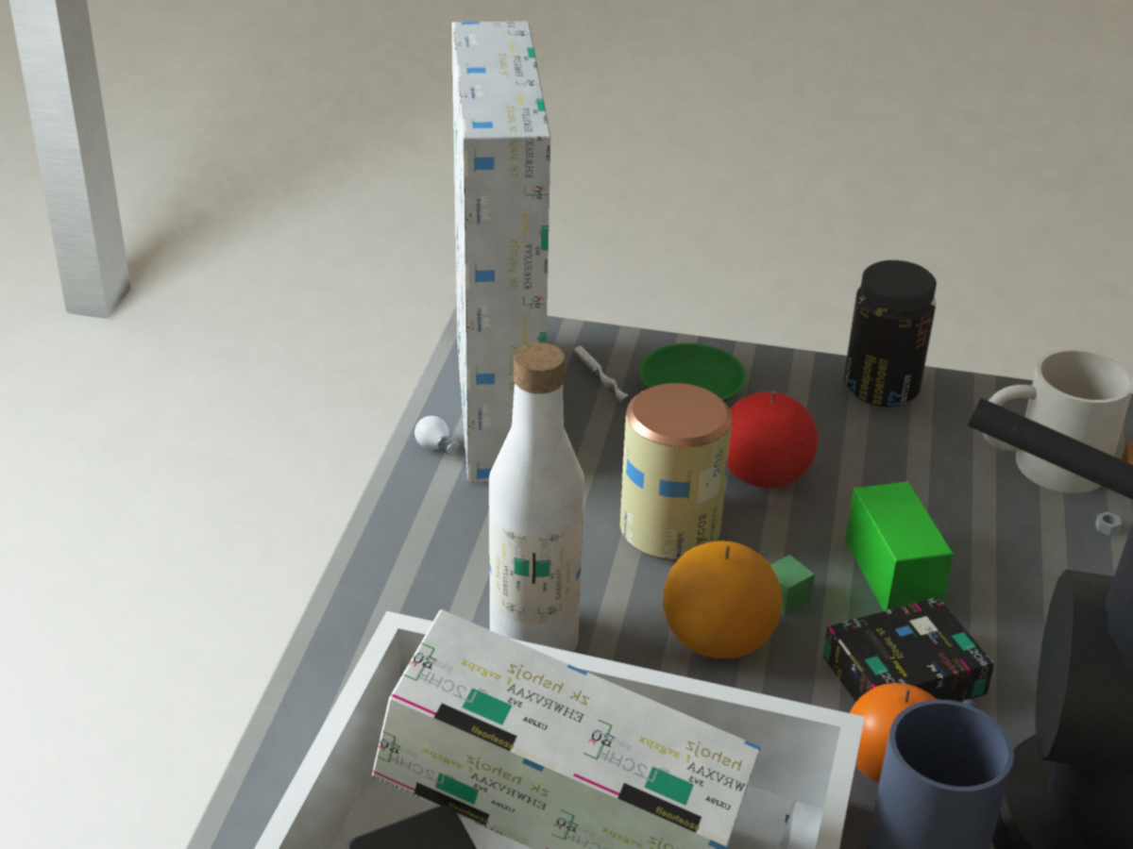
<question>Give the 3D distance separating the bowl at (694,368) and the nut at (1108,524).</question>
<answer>0.36 meters</answer>
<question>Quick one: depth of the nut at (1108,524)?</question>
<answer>1.23 meters</answer>
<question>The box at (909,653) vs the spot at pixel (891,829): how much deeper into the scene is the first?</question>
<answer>0.16 meters</answer>
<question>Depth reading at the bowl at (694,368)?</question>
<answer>1.39 meters</answer>
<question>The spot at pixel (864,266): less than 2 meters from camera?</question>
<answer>no</answer>
